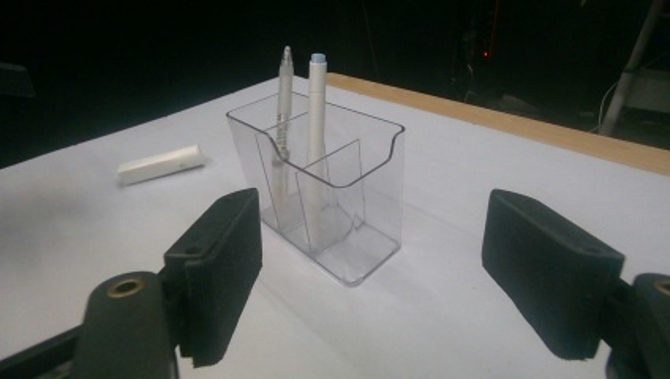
pixel (588, 123) distance from viewpoint = 155.8cm
farther object (pixel (460, 177) | pixel (252, 337)) = pixel (460, 177)
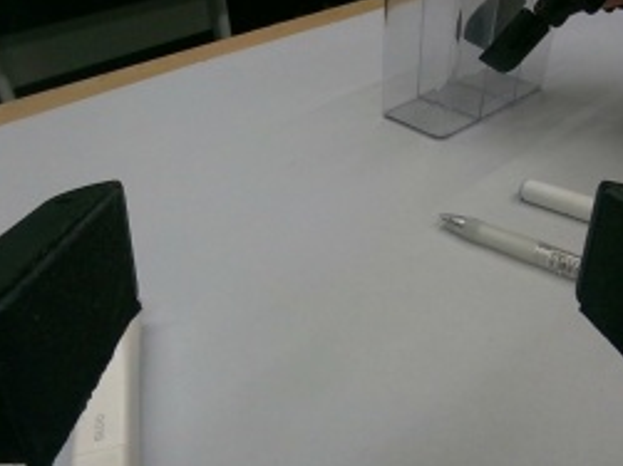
pixel (425, 353) distance from viewpoint = 22.9cm
farther object (pixel (170, 18) | pixel (368, 209)) = pixel (170, 18)
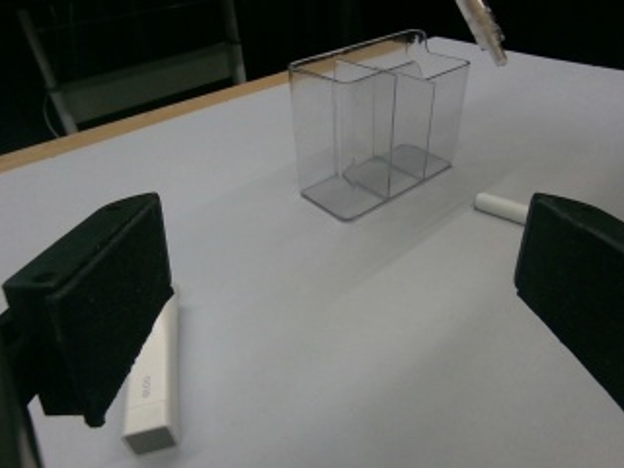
pixel (149, 125) distance from viewpoint = 52.7cm
farther object (pixel (155, 236) | pixel (135, 396)) = pixel (135, 396)
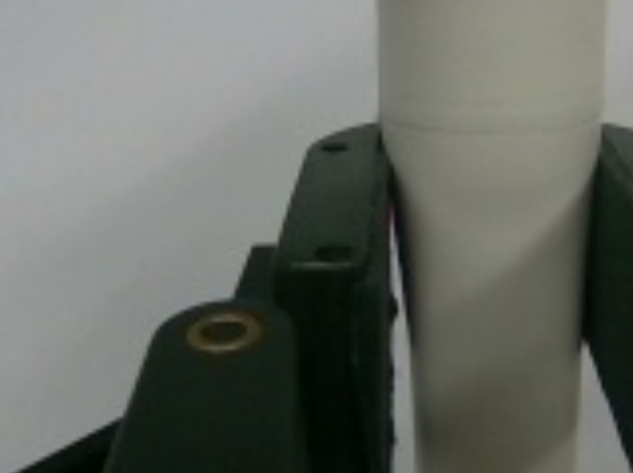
pixel (459, 73) distance from viewpoint = 8.1cm
farther object (pixel (551, 431) | pixel (45, 236)) = pixel (45, 236)
